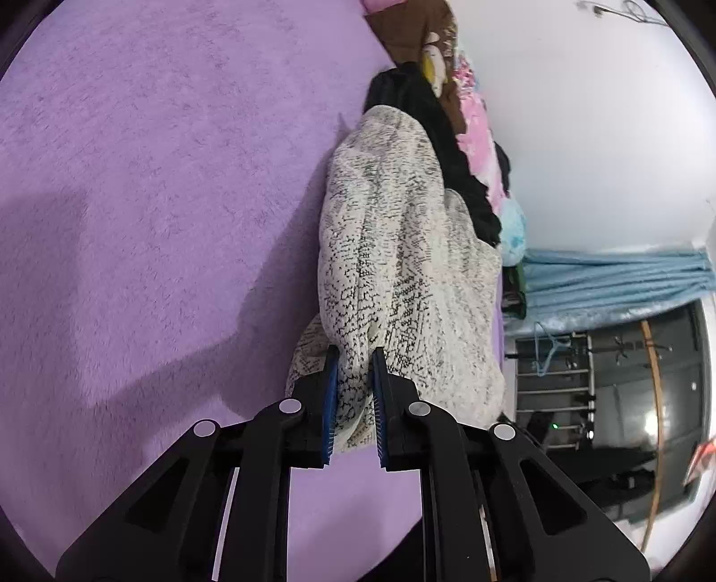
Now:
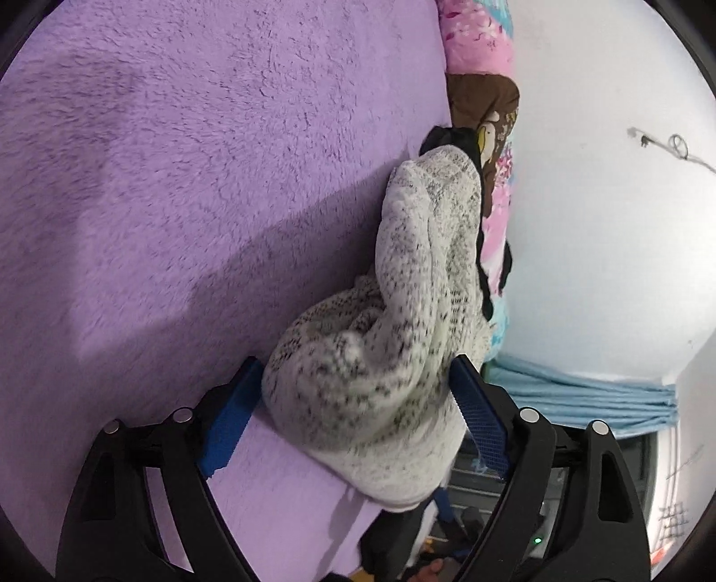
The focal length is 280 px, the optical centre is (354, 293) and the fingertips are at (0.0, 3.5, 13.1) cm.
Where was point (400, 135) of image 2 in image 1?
[331, 128]
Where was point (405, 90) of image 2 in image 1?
[322, 75]
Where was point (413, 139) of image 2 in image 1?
[350, 114]
